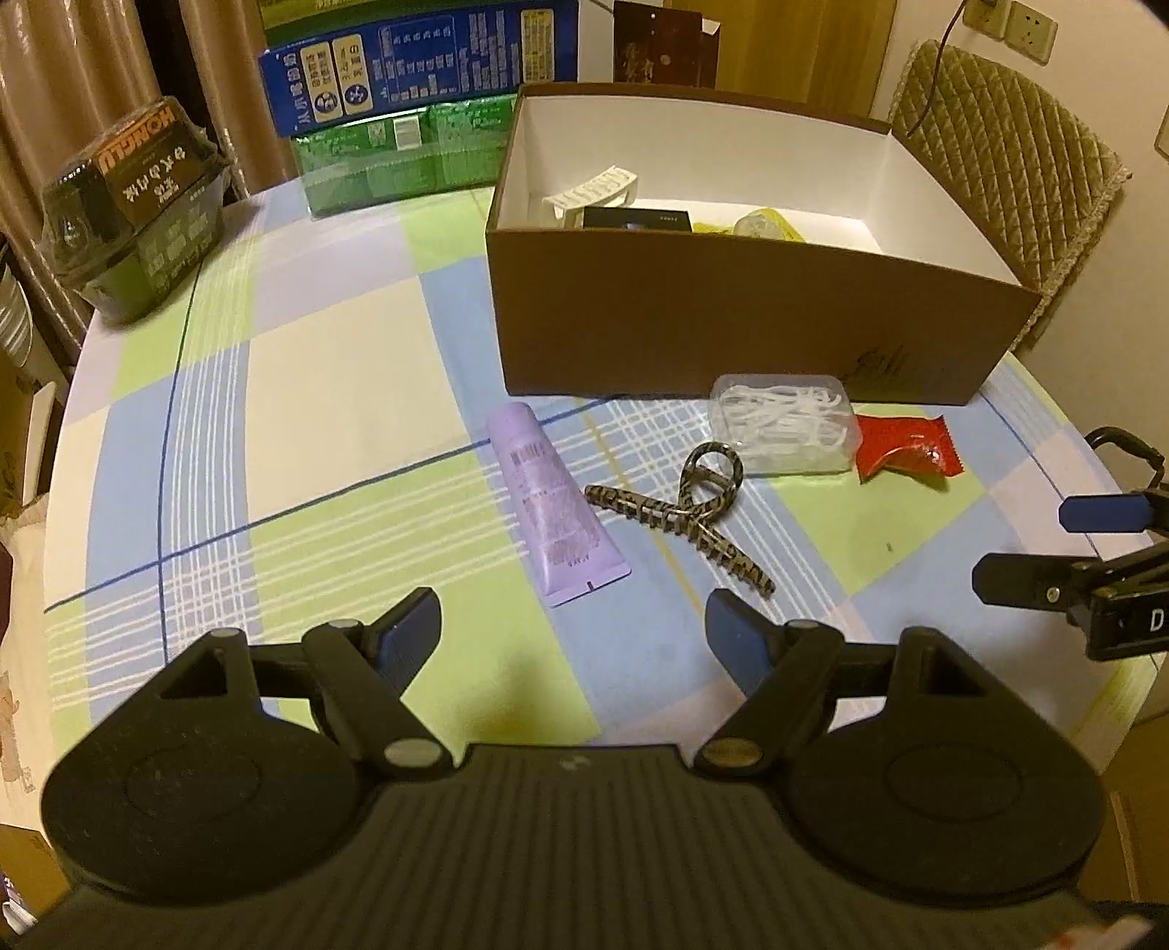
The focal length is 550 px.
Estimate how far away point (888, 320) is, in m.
0.27
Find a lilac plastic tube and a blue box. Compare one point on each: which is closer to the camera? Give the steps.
Lilac plastic tube: at (574, 555), depth ≈ 27.3 cm
Blue box: at (383, 67), depth ≈ 35.8 cm
Comparison: 27.3 < 35.8
Answer: lilac plastic tube
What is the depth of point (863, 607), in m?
0.26
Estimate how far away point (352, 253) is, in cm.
42.9
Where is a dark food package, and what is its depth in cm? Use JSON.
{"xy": [172, 176], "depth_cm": 34.6}
